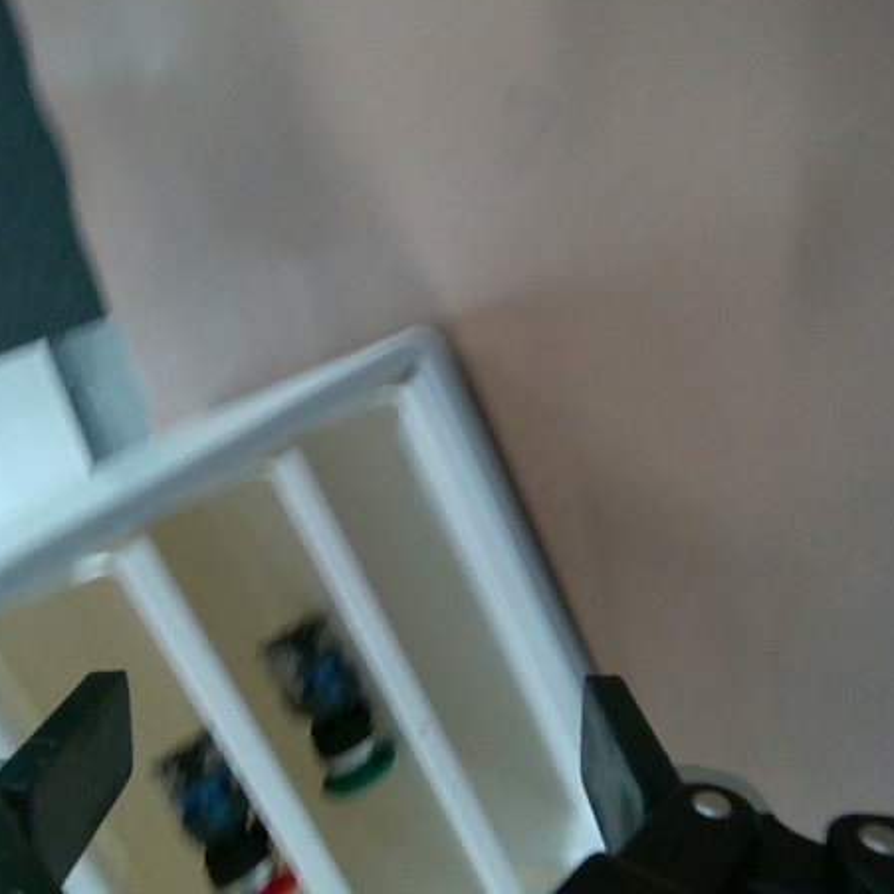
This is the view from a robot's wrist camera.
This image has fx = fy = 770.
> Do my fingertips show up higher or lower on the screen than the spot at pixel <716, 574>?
Lower.
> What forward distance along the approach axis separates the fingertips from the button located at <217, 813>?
~0.148 metres.
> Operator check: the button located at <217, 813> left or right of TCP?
Left.
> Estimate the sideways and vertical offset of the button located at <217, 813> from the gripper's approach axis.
Left by 0.069 metres, down by 0.115 metres.
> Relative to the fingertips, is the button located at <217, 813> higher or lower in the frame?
Lower.
